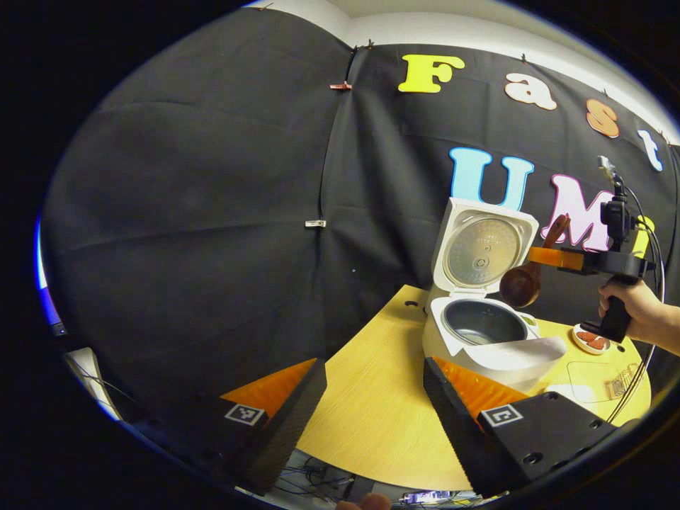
Is the surface at (193,191) or the surface at (506,218) the nearer one?
=> surface at (506,218)
How far is the surface at (243,365) from me, looking through this camera in cm? Roughly is fine. Just the number.
=> 74
Give an estimate of the distance between the surface at (274,253) and the surface at (243,365). I need it in cm. Roughly is fine. Just the number.
=> 52
